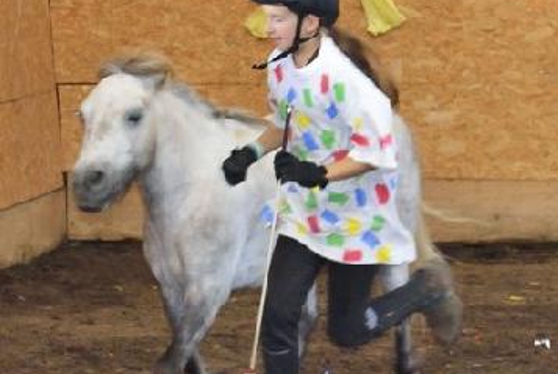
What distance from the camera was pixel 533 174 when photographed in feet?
42.3

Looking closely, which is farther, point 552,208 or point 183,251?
point 552,208

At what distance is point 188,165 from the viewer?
427 inches

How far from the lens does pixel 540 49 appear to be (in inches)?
516

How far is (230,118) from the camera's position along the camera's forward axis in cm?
1093

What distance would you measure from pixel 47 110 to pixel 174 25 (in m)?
0.58

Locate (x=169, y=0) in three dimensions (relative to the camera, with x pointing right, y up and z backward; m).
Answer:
(-0.41, 0.70, -12.61)

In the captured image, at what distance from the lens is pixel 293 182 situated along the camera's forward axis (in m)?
10.2

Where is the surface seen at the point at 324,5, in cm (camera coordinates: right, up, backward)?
(14, 54, -997)

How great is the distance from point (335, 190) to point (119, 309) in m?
3.02

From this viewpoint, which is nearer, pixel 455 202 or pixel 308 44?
pixel 308 44

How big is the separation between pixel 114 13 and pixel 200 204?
1.74 meters

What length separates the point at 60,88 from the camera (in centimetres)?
1252

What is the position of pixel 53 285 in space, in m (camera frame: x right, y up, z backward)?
(-0.86, -0.38, -12.74)

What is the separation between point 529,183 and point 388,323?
2.27m

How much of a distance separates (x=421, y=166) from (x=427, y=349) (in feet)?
2.91

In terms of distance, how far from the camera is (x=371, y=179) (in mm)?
10347

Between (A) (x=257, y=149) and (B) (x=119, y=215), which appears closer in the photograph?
(A) (x=257, y=149)

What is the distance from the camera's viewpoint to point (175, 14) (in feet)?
41.0

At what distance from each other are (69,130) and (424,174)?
133 centimetres

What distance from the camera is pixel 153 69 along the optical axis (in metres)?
10.6
